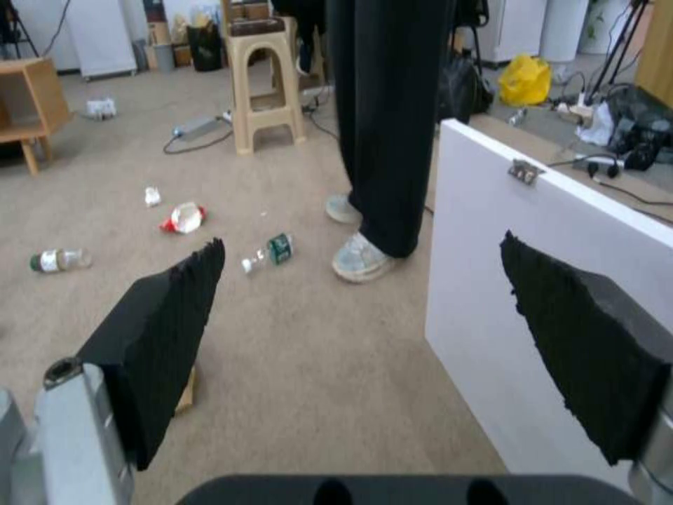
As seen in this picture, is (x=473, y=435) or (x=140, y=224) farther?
(x=140, y=224)

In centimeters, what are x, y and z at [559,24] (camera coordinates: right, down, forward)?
(205.6, -155.9, 308.8)

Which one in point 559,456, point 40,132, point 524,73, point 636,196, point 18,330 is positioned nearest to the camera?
point 559,456

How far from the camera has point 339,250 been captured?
1066 millimetres

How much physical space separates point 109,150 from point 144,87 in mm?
1670

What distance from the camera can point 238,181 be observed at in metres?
1.560

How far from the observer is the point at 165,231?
1.271m

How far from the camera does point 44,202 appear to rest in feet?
4.974

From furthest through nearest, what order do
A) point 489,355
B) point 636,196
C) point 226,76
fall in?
point 226,76
point 636,196
point 489,355

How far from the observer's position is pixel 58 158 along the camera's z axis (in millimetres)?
1934

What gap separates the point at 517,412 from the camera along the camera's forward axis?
1.815 ft

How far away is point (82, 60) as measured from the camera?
145.96 inches

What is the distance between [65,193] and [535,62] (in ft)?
9.066

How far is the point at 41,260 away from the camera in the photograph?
108.8cm

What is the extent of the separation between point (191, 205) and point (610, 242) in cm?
121.6

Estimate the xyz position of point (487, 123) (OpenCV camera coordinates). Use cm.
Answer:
(89.1, -55.8, 197.5)

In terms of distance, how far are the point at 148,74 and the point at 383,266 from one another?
4.009 meters

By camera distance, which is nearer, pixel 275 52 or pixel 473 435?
pixel 473 435

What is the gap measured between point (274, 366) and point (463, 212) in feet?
1.588

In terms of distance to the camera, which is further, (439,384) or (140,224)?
(140,224)

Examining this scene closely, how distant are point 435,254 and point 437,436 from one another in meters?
0.268

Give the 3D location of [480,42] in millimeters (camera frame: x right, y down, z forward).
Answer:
(1360, -1461, 3154)

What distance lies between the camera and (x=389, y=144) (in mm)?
881
